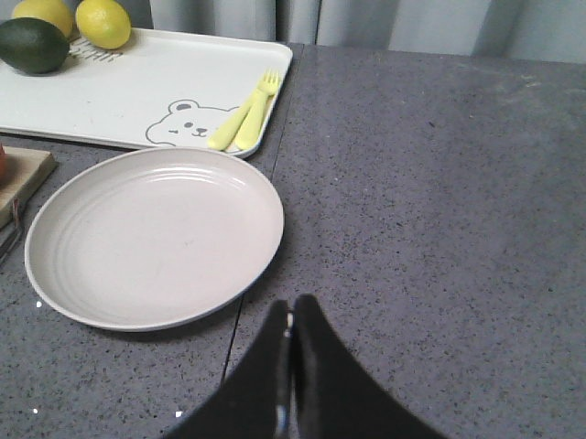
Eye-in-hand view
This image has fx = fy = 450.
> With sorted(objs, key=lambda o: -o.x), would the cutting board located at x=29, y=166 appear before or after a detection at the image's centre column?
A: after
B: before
A: after
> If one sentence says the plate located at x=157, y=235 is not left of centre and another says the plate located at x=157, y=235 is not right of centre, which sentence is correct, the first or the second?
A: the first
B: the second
B: the second
